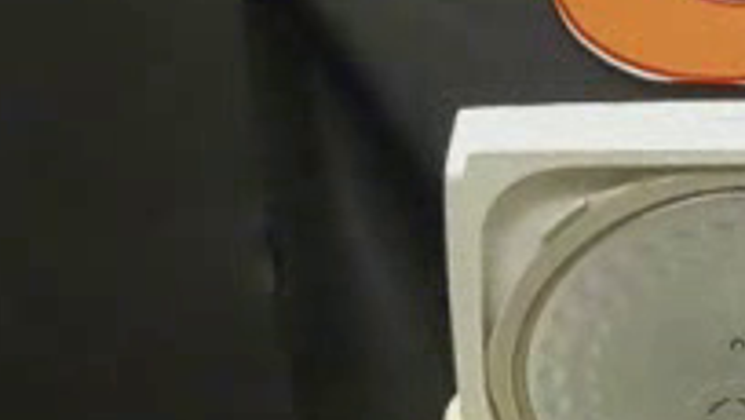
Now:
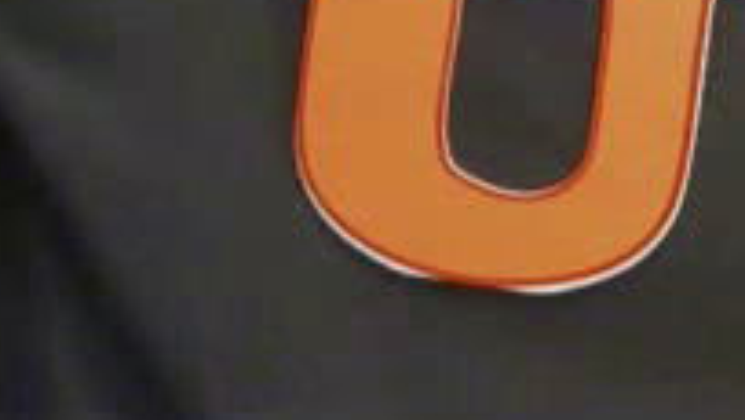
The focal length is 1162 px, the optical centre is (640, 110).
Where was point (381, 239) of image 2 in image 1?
[628, 51]
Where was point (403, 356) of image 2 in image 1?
hidden
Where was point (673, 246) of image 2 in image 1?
out of view
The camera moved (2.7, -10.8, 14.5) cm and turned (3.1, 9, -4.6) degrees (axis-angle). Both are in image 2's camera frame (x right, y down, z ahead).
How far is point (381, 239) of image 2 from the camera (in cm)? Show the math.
Same point in image 1: (628, 51)
Lens distortion: too large to triangulate
Depth ≈ 77.0 cm
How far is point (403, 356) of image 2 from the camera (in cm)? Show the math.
Same point in image 1: hidden, so can't triangulate
Depth ≈ 76.3 cm
